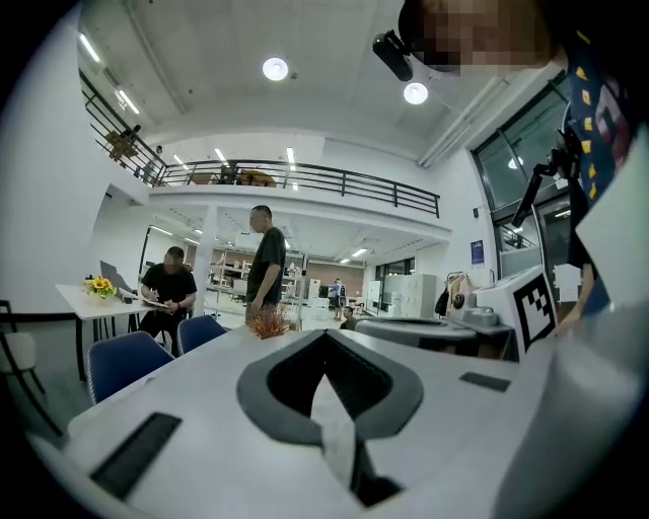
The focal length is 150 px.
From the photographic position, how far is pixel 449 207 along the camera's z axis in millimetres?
3148

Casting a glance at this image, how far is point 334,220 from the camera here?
3006 millimetres

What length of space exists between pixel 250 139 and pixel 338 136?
102.06 inches

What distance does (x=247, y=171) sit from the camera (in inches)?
125.18

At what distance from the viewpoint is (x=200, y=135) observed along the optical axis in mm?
3064

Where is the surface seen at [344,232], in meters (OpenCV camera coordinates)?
(0.577, -0.677, 4.203)

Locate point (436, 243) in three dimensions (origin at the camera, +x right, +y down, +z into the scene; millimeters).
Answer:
(3053, -355, 3594)

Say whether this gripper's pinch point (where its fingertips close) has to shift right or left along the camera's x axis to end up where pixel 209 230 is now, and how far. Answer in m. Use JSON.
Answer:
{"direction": "left", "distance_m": 2.285}

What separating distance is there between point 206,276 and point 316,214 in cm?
248.2

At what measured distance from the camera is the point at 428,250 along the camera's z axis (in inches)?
153.17

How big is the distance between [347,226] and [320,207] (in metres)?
1.107

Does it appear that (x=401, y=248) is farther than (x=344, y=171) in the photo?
Yes

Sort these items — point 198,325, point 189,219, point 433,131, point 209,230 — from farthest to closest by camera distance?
point 189,219 > point 433,131 > point 209,230 > point 198,325

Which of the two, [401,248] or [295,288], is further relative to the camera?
[401,248]

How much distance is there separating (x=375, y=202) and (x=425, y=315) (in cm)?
300.5

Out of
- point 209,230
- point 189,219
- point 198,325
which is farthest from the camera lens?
point 189,219

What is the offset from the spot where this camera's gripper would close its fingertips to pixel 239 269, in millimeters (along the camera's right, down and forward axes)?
(-1590, 179, 2579)

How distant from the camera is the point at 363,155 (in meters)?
3.624

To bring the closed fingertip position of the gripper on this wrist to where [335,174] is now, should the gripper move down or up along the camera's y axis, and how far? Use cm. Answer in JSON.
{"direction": "up", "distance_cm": 195.9}

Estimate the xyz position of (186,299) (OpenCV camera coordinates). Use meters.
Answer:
(-1.374, 0.428, 1.203)

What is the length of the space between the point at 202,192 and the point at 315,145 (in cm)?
324.0

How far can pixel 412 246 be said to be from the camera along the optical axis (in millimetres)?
4376

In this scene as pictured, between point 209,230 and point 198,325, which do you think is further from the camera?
point 209,230

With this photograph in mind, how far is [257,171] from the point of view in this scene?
3.196m

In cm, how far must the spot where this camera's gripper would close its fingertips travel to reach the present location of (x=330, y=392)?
54.2

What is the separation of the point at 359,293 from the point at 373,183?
416.7 cm

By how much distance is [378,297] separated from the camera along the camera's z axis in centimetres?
562.6
